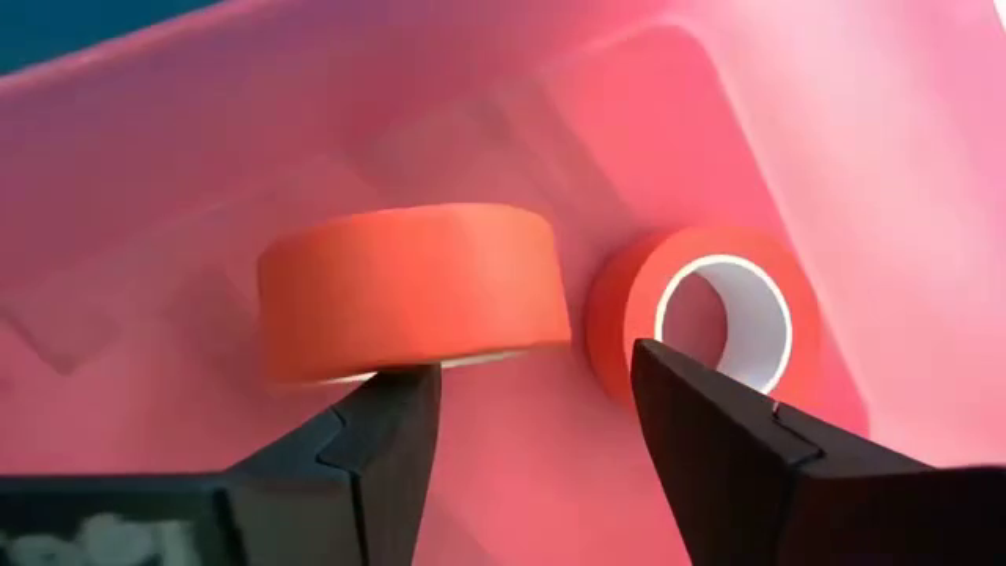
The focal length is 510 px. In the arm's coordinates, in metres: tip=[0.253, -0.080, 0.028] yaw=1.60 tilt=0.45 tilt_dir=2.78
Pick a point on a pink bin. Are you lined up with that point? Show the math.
Pink bin: at (788, 117)
Going straight down, the gripper lands at: (507, 350)
Error right in the picture ≈ 0.098 m
Error up in the picture ≈ 0.079 m
Picture right, in the arm's axes = (cos(yaw), sin(yaw)) = (cos(1.60), sin(1.60)) = (-0.029, 1.000)
Picture up, in the arm's axes = (-sin(yaw), cos(yaw)) = (-1.000, -0.029)
Move = error right · picture right + error up · picture up = 0.098 · (-0.029, 1.000) + 0.079 · (-1.000, -0.029) = (-0.082, 0.096) m
Goal = tip + move = (0.253, -0.080) + (-0.082, 0.096) = (0.171, 0.016) m
Distance to move = √((-0.082)² + 0.096²) = 0.126 m
Lined up (within 0.02 m)? 0.126 ≥ 0.02, so no
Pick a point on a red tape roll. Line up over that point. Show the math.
Red tape roll: at (745, 264)
Going straight down, the gripper lands at: (507, 350)
Error right in the picture ≈ 0.061 m
Error up in the picture ≈ 0.025 m
Picture right, in the arm's axes = (cos(yaw), sin(yaw)) = (cos(1.60), sin(1.60)) = (-0.029, 1.000)
Picture up, in the arm's axes = (-sin(yaw), cos(yaw)) = (-1.000, -0.029)
Move = error right · picture right + error up · picture up = 0.061 · (-0.029, 1.000) + 0.025 · (-1.000, -0.029) = (-0.027, 0.060) m
Goal = tip + move = (0.253, -0.080) + (-0.027, 0.060) = (0.226, -0.020) m
Distance to move = √((-0.027)² + 0.060²) = 0.066 m
Lined up already (within 0.02 m)? 0.066 ≥ 0.02, so no
